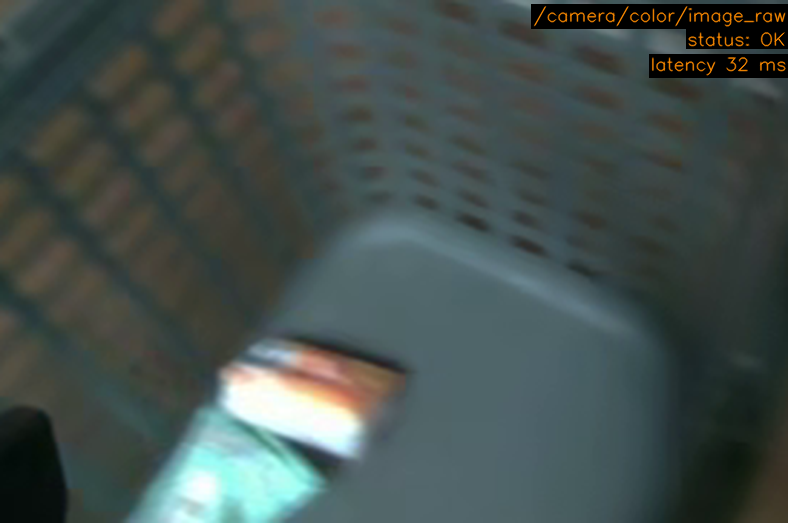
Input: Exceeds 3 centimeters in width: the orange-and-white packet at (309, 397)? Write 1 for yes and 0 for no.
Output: 1
